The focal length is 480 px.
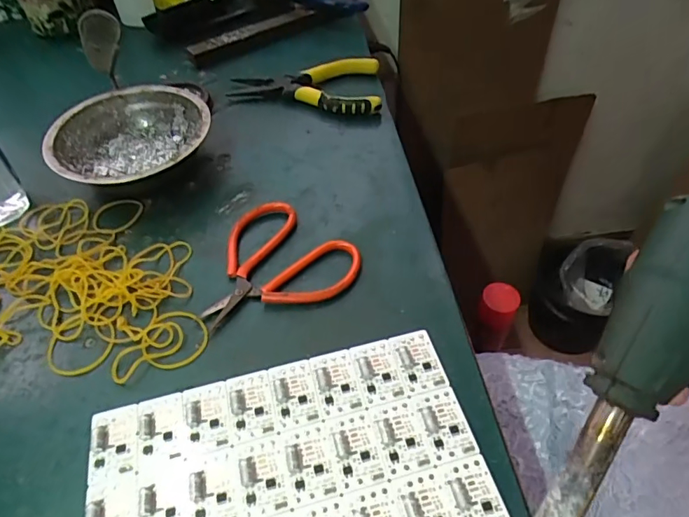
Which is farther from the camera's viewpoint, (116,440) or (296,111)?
(296,111)

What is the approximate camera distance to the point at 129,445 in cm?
26.3

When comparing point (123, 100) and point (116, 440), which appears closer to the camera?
point (116, 440)

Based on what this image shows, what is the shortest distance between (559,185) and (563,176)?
1.7 centimetres

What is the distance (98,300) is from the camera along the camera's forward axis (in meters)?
0.32

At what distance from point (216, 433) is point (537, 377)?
29.5 centimetres

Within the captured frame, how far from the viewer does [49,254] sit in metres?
0.35

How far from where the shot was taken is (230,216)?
37.6cm

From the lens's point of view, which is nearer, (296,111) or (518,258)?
(296,111)

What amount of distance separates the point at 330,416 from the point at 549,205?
0.83 meters

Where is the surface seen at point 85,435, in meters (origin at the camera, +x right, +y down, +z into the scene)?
(-0.145, 0.099, 0.268)

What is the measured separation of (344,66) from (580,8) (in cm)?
39.8

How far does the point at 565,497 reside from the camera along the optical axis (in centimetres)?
18.5

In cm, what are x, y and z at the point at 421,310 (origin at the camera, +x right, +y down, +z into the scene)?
(5.1, 3.5, 31.8)

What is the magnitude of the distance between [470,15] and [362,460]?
2.286 ft

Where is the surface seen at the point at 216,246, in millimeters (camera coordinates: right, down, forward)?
(-96, -9, 359)

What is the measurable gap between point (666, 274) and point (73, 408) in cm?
30.5

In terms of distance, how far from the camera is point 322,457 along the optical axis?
25.7 cm

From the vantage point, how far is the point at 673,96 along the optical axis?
87.3 cm

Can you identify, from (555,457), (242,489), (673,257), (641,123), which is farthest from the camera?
(641,123)

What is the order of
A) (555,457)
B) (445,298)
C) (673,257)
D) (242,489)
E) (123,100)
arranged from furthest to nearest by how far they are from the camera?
1. (123,100)
2. (555,457)
3. (445,298)
4. (242,489)
5. (673,257)

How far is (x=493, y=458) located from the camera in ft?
0.84

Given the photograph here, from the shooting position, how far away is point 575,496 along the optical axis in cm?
18.4
